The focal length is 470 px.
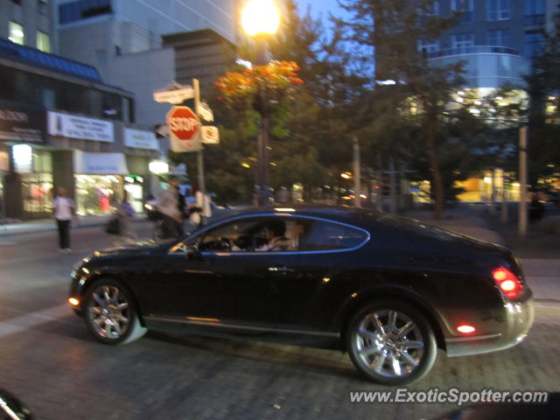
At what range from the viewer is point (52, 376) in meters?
4.37

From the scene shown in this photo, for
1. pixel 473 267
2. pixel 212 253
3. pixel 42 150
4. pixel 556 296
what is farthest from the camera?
pixel 42 150

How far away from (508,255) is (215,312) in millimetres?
2799

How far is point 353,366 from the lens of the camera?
4.54 m

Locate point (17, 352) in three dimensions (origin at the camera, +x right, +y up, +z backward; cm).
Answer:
(-281, -152, -505)

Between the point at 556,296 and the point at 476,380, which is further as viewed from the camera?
the point at 556,296

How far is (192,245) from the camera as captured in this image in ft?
15.9

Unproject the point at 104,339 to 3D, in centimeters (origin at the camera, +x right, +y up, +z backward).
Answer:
(-193, -142, -518)

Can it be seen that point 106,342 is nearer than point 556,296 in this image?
Yes

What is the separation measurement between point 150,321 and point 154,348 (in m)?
0.34

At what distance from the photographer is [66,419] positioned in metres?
3.57

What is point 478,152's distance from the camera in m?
15.5

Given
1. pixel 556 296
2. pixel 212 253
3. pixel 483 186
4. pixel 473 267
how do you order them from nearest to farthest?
pixel 473 267 < pixel 212 253 < pixel 556 296 < pixel 483 186

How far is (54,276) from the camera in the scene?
9203 millimetres

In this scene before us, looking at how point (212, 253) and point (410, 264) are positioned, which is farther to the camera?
point (212, 253)

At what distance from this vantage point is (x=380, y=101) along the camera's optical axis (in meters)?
13.8

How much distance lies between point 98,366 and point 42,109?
23.2m

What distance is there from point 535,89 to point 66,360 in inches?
631

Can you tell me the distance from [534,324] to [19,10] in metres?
35.7

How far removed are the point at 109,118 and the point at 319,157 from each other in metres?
20.5

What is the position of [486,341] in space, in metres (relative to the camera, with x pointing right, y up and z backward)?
(1.71, -1.09, -3.90)

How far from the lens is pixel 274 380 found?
424 centimetres

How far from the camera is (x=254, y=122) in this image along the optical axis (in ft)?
30.7
